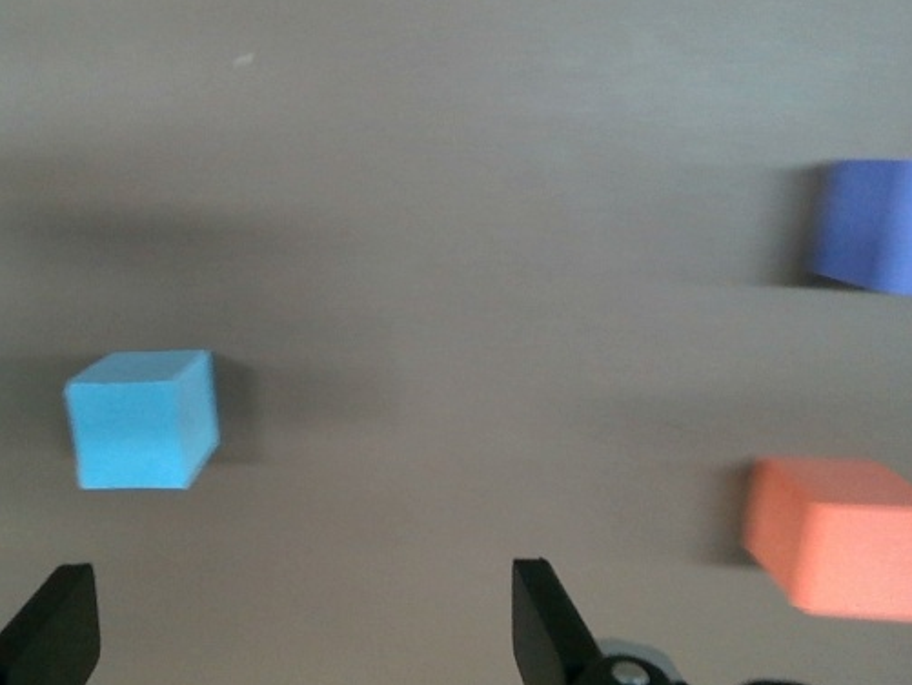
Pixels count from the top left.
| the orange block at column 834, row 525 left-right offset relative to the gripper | 25.0 cm to the right |
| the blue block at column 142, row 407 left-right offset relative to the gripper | 9.4 cm to the left |
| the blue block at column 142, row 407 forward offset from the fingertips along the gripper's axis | 19.4 cm |
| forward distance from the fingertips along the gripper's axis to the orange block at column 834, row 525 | 17.2 cm |
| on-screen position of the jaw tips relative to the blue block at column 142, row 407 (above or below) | below |
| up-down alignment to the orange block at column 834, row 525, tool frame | 6.3 cm down |
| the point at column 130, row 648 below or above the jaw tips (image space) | below |
